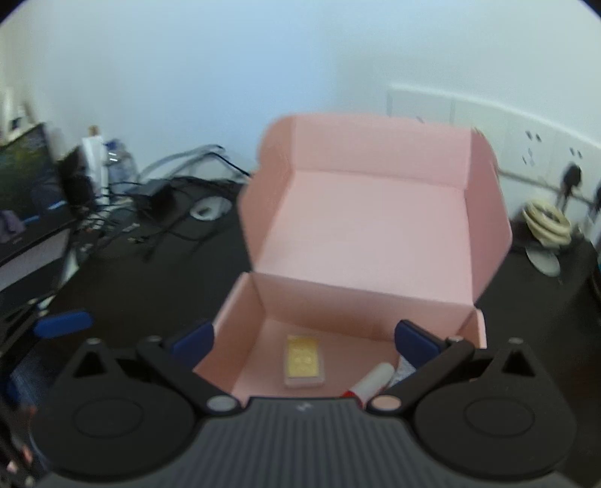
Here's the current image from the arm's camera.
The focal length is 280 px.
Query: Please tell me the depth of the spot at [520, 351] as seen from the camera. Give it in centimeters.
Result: It's roughly 6.9 centimeters from the lens.
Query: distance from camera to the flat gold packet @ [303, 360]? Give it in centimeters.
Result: Approximately 20.8 centimeters.
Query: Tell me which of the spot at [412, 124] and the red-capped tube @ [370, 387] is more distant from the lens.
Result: the spot at [412, 124]
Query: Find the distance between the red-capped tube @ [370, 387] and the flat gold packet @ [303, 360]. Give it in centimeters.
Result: About 5.8 centimeters apart.
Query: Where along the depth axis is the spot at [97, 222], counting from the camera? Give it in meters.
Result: 0.453 meters.
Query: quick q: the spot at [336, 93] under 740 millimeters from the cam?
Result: yes
